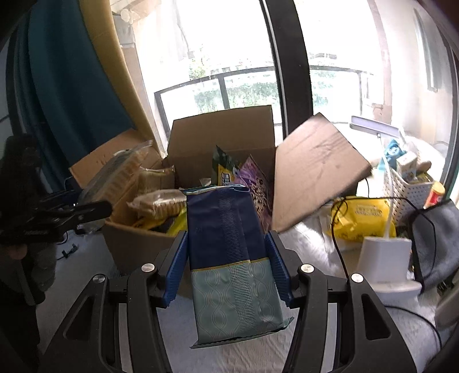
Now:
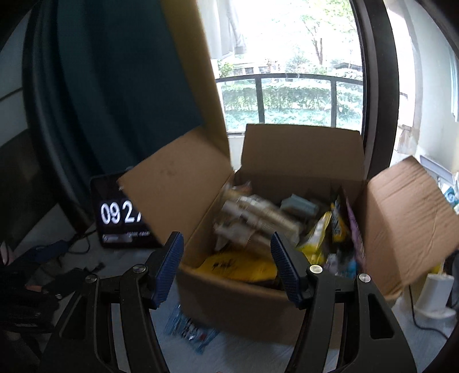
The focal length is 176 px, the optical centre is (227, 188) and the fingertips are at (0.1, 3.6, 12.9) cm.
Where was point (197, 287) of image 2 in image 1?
[113, 235]
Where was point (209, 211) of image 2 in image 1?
[132, 189]
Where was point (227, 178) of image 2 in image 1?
[153, 164]
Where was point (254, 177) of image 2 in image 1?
[176, 160]
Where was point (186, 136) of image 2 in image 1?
[119, 136]
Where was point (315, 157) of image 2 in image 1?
[226, 135]
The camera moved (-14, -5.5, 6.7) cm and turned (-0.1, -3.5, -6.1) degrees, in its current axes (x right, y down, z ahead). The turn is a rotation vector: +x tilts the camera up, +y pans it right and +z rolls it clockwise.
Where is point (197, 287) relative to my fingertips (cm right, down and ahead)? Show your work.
Same point in image 1: (113, 235)
Lens distortion: too large to triangulate
Depth by eye ≈ 16.6 cm
Right of the camera ≈ -3.2 cm
Down from the camera ≈ 10.7 cm
Offset = (right, down, depth) - fingertips = (-3.2, 10.7, 16.6) - (0.1, 3.6, 12.9) = (-3.3, 7.1, 3.7) cm
If I closed now, would that point be between the fingertips? no
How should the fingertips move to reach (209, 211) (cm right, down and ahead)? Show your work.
Same point in image 1: (132, 189)
Lens distortion: too large to triangulate
Depth by eye ≈ 25.6 cm
Right of the camera ≈ -2.7 cm
Down from the camera ≈ 3.5 cm
Offset = (right, down, depth) - fingertips = (-2.7, 3.5, 25.6) - (0.1, 3.6, 12.9) = (-2.8, -0.1, 12.7) cm
If I closed now, would that point be between the fingertips? no
